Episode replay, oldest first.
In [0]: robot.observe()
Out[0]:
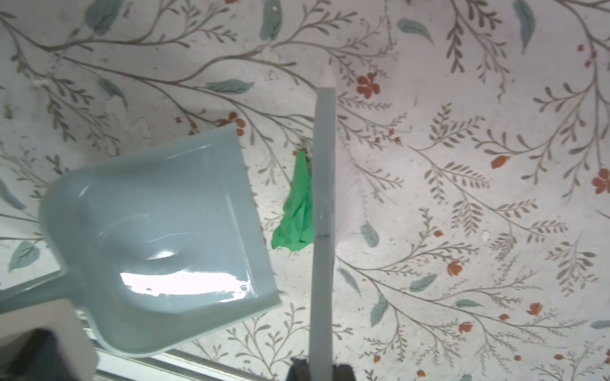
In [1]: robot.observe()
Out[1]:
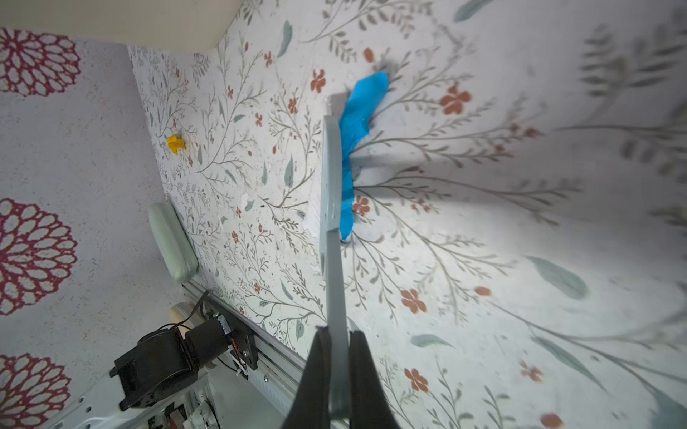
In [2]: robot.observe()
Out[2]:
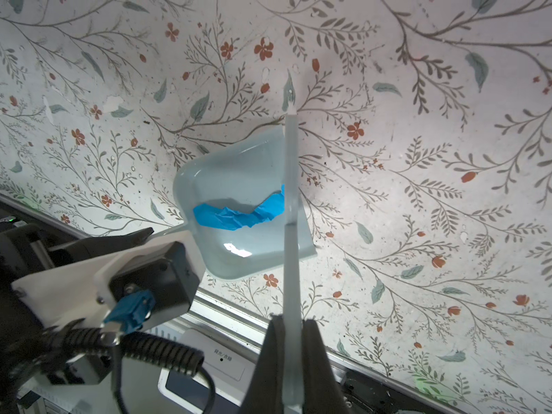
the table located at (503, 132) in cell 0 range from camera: 20 cm
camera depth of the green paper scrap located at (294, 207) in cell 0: 21 cm
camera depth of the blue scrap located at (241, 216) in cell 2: 25 cm
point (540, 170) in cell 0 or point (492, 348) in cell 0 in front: point (540, 170) in cell 0
